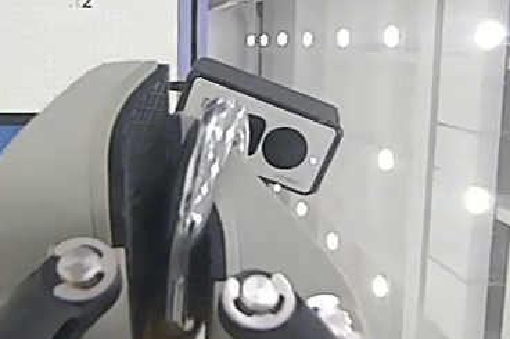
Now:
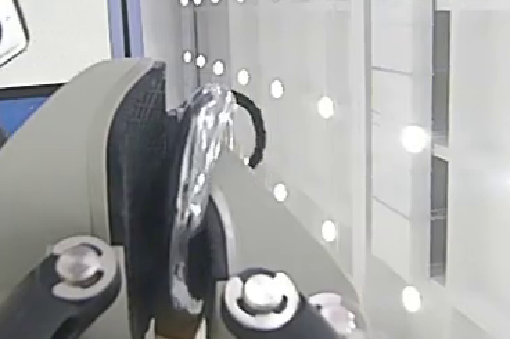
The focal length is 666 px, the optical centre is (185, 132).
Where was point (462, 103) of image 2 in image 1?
out of view
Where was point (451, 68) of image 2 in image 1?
out of view
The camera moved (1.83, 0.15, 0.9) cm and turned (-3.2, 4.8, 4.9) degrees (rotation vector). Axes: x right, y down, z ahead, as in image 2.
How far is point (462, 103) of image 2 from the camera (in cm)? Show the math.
Match in image 1: out of view, so can't triangulate
Depth: about 518.3 cm
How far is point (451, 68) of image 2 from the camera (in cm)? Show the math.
Match in image 1: out of view, so can't triangulate
Depth: about 525.1 cm
